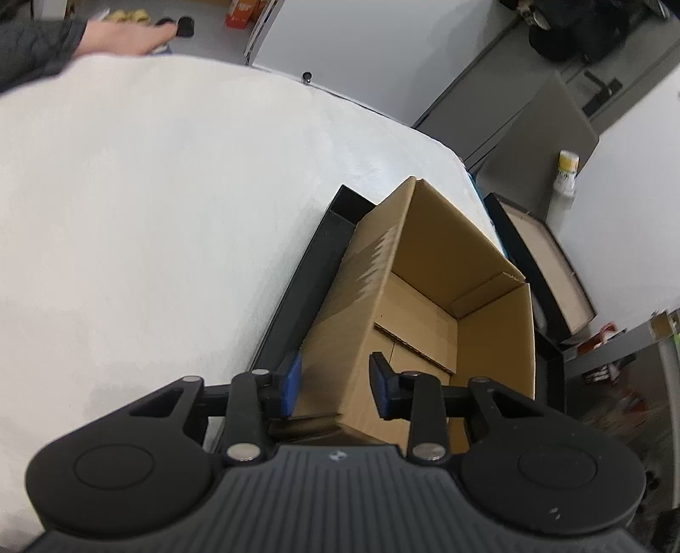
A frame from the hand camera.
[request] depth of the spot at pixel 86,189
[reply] About 19.6cm.
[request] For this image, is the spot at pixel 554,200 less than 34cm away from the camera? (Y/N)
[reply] N
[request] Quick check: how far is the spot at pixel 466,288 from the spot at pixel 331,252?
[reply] That's roughly 13.4cm.
